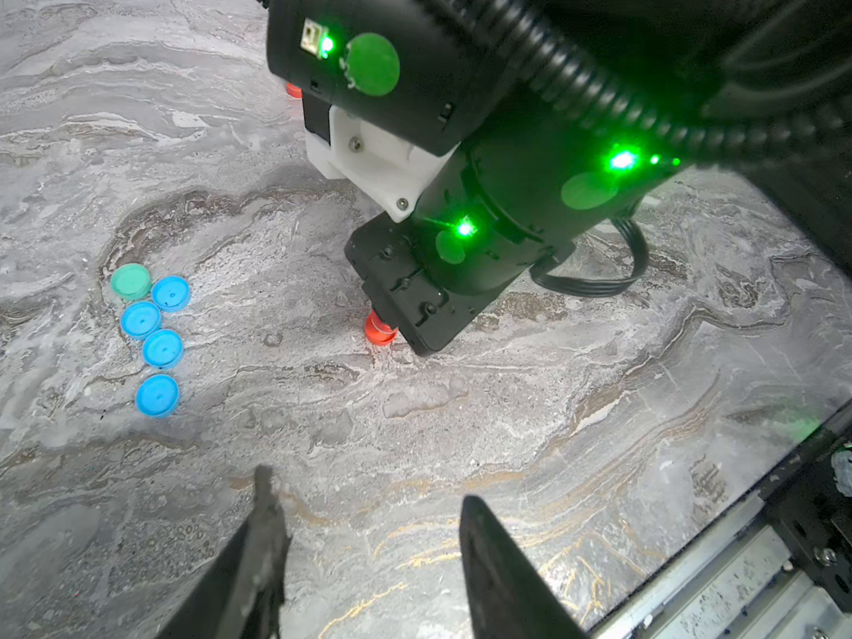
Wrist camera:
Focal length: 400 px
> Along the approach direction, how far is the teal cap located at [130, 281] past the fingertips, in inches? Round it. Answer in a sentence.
The along-axis distance from the fingertips to the teal cap located at [130, 281] works out to 8 inches.
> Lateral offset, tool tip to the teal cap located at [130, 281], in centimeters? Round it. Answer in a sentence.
The arm's lateral step to align the jaws with the teal cap located at [130, 281] is 18 centimeters to the left.
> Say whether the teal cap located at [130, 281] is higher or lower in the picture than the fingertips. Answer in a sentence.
The teal cap located at [130, 281] is higher in the picture.
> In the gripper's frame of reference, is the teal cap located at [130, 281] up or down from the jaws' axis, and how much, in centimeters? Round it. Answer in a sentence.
The gripper's vertical error to the teal cap located at [130, 281], expressed in its own frame, is 4 centimeters down.
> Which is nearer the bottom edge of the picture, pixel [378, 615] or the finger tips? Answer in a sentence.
Pixel [378, 615] is closer to the bottom edge than the finger tips.
